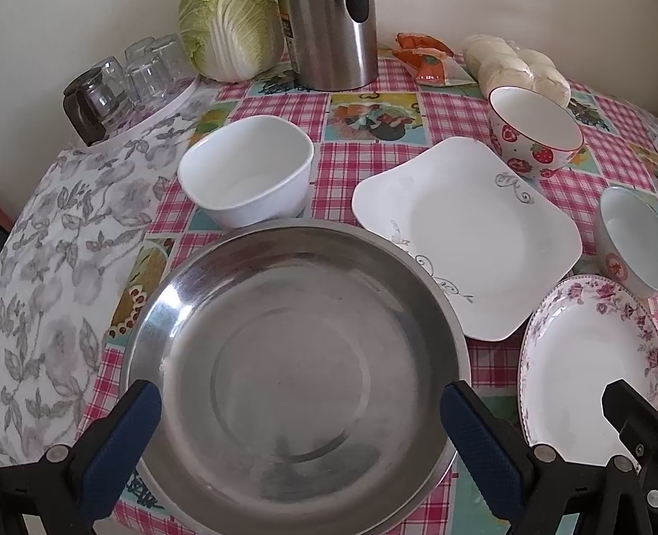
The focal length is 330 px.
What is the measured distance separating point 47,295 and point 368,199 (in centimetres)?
36.5

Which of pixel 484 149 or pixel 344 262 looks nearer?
pixel 344 262

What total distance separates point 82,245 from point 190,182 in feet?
0.608

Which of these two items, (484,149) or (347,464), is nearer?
(347,464)

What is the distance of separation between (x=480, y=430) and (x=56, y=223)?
496mm

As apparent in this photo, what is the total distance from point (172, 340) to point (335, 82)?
1.240ft

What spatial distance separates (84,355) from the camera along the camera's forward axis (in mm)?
239

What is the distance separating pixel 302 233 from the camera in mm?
253

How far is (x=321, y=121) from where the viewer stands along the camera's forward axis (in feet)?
1.205

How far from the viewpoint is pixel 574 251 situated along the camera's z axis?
0.731 feet

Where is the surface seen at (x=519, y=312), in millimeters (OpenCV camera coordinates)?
(137, 30, 207)

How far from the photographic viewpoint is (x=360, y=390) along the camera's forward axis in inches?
8.37

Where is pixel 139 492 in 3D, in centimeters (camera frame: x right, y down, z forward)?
(-13.8, 16.6, 17.3)

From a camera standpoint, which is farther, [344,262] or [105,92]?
[105,92]

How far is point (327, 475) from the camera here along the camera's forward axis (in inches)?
7.18

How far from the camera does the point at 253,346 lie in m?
0.235

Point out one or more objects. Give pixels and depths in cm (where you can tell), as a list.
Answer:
- wide steel basin (294, 381): 22.0 cm
- strawberry bowl (534, 128): 32.2 cm
- plain white bowl (245, 170): 31.8 cm
- pale blue bowl (637, 246)
- white square plate (466, 231): 26.8 cm
- pink-flowered round plate (591, 364)

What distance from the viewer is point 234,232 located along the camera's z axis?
0.827ft
